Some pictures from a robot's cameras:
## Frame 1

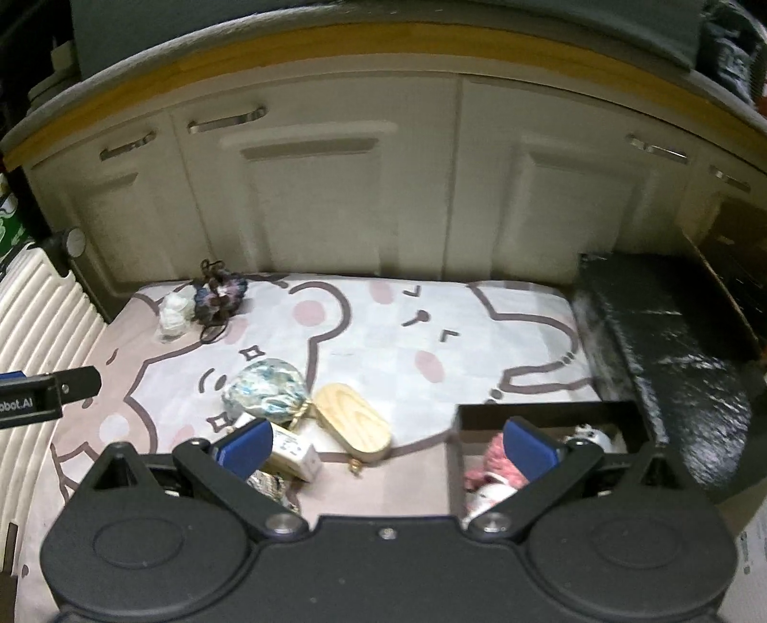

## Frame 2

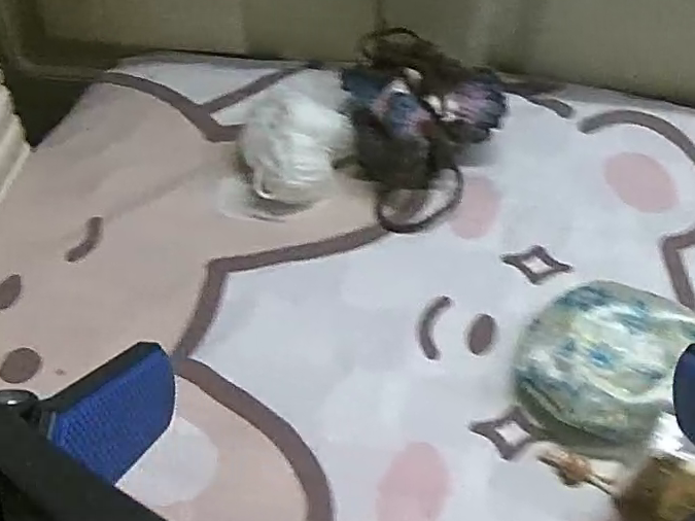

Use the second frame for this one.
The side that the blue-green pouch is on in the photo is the right.
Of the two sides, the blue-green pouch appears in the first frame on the left.
